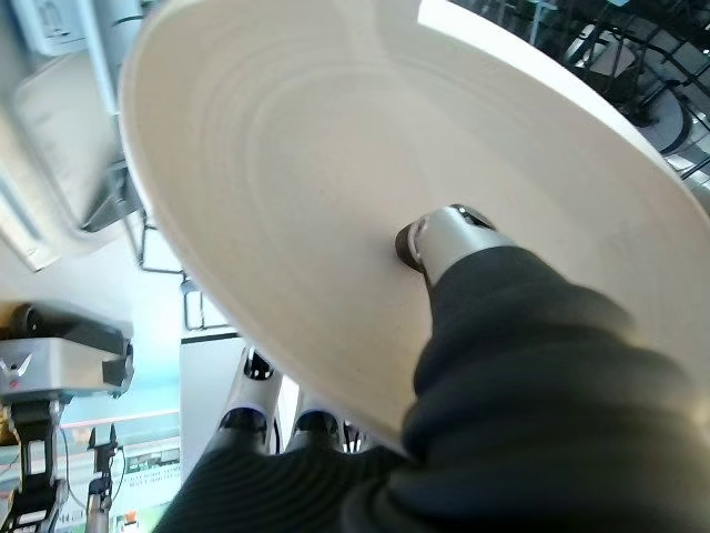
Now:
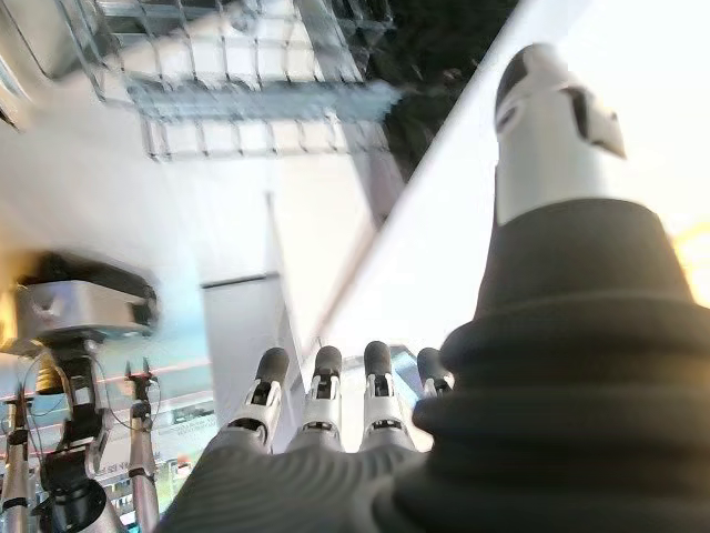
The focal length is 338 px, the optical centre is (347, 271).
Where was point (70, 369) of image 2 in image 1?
[29, 432]
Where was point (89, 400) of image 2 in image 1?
[44, 469]
